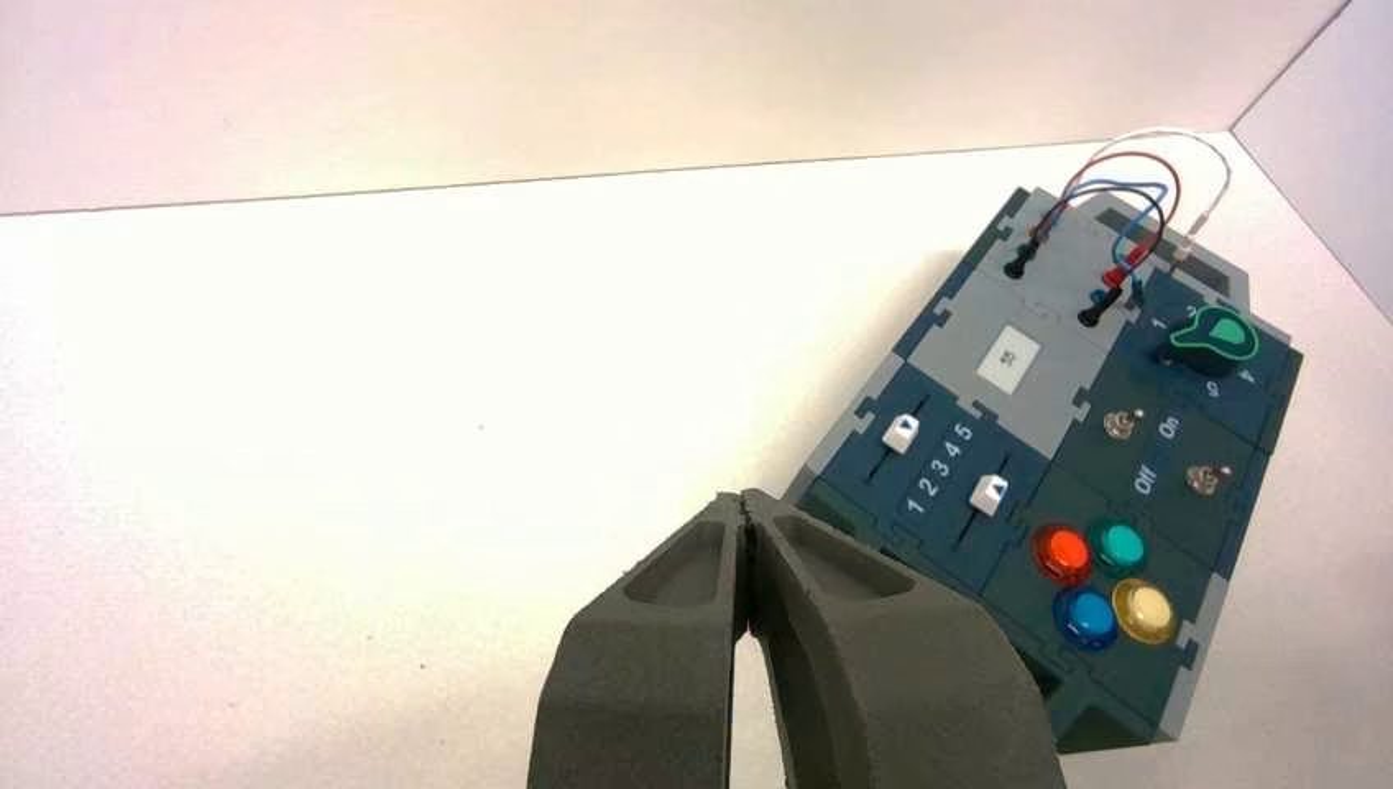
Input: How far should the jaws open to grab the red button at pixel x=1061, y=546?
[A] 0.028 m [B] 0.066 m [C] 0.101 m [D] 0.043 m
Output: [A] 0.028 m
